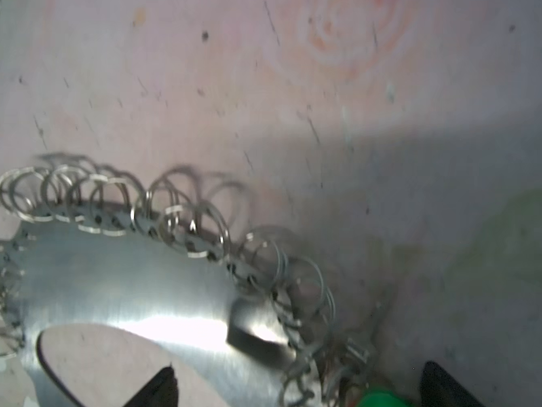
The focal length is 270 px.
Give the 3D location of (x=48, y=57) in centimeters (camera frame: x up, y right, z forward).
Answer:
(6.3, -10.4, 14.4)

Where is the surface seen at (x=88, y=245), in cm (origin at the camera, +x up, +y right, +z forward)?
(-2.0, -8.6, 13.8)

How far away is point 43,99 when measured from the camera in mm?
146

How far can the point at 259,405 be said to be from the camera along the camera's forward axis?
0.358 ft

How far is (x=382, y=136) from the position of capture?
9.3cm

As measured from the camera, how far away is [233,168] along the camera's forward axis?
0.369ft

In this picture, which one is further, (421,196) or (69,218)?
(69,218)

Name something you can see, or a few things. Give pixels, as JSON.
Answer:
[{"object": "keyring", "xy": [118, 280]}]

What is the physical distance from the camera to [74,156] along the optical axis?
0.459 ft

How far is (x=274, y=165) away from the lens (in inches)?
4.19

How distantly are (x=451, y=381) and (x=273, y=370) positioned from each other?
6.3cm

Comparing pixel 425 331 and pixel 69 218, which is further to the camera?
pixel 69 218

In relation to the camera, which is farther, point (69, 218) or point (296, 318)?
point (69, 218)

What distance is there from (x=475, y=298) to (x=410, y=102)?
0.211 ft

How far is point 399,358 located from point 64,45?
0.624ft

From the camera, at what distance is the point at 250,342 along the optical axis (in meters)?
0.110

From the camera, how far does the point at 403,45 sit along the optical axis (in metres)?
0.091

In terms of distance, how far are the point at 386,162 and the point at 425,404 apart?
2.95 inches
